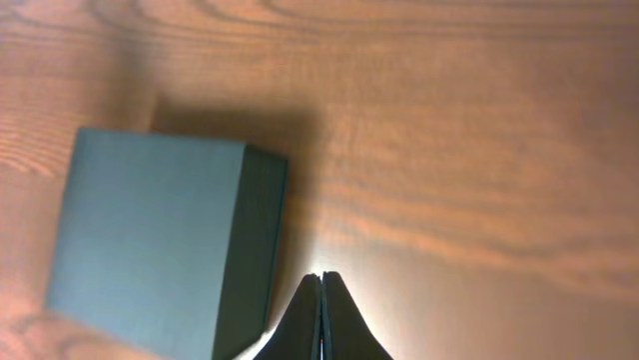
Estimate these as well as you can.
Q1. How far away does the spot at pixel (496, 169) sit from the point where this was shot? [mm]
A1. approximately 262 mm

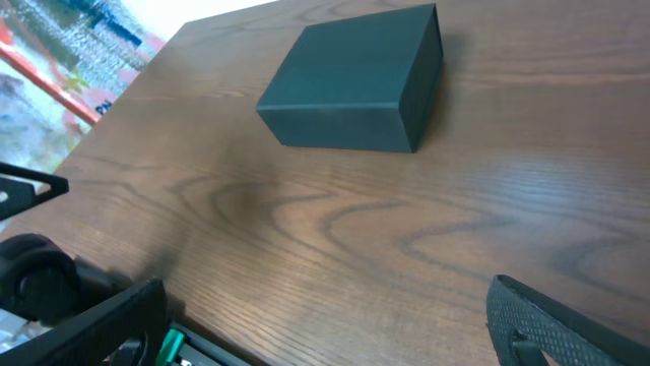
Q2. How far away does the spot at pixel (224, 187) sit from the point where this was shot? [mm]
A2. approximately 511 mm

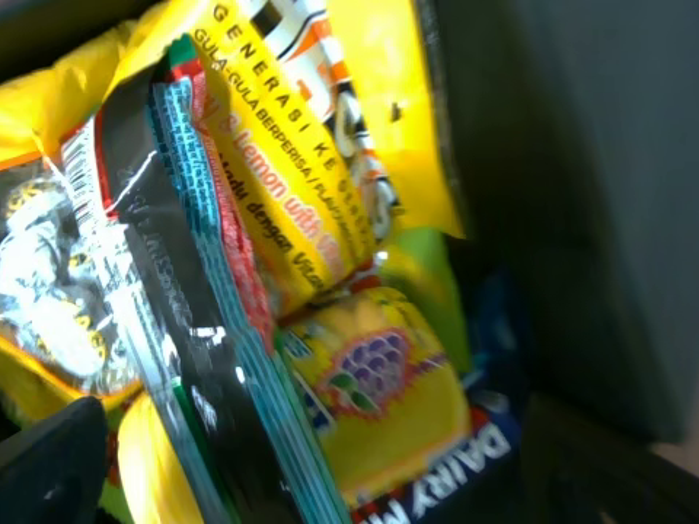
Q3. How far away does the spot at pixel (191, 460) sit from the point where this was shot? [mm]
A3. approximately 96 mm

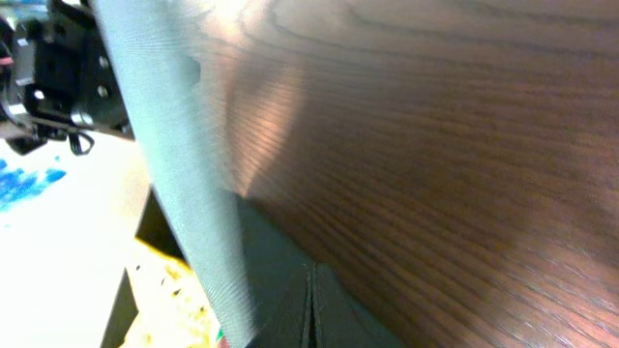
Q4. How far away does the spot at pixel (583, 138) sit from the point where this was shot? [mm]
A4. approximately 113 mm

